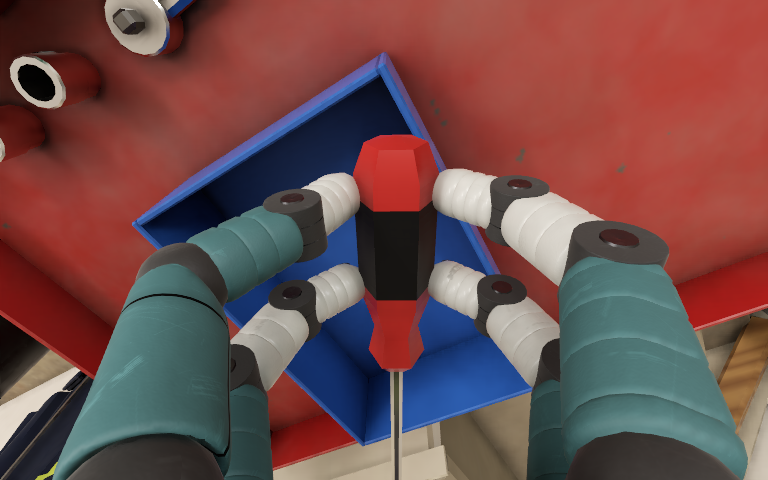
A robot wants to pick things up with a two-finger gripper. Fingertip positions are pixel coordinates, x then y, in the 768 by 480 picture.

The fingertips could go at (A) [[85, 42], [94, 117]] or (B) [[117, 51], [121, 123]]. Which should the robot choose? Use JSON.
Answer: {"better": "A", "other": "slips"}

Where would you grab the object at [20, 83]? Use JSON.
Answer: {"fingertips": [[46, 29], [95, 120]]}

